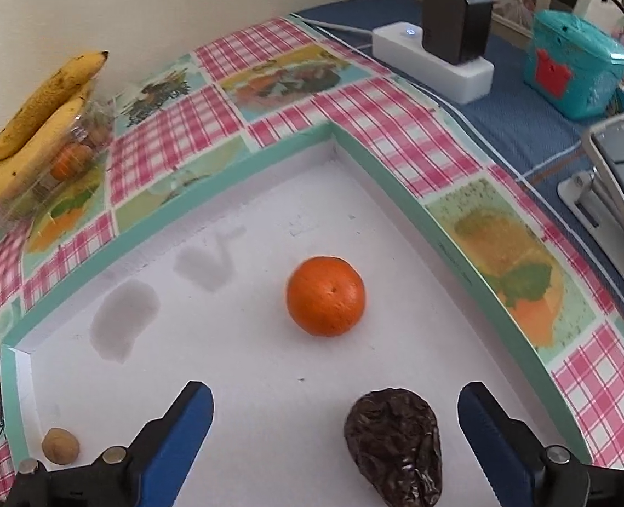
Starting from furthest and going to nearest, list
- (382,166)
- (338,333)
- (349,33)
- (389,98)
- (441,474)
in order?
(349,33)
(389,98)
(382,166)
(338,333)
(441,474)

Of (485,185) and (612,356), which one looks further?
(485,185)

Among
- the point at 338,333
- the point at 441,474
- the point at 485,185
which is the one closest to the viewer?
the point at 441,474

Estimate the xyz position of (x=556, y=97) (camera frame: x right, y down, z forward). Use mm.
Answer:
(207, -146, 214)

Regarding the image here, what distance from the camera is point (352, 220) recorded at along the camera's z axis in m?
0.187

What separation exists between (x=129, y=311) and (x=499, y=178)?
9.78 inches

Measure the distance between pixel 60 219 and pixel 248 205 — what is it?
194mm

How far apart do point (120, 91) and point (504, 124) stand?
0.442 metres

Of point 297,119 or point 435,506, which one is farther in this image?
point 297,119

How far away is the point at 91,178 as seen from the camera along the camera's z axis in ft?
0.867

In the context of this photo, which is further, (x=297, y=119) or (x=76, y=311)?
(x=297, y=119)

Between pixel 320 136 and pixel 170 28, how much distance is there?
32.2cm

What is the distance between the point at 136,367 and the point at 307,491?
11.5 centimetres

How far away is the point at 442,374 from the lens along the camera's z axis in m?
0.138

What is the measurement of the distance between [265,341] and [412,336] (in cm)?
7.1

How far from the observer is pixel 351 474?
0.123m

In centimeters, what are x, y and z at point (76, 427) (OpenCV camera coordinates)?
(-15.2, 10.2, 15.2)

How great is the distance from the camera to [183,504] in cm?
12.4

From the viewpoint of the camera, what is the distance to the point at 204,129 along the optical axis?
0.251 meters

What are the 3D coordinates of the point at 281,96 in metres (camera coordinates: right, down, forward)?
(-0.026, -0.130, 0.255)

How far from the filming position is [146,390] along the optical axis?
0.158m

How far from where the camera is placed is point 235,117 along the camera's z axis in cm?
25.0

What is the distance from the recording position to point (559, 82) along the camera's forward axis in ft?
0.661
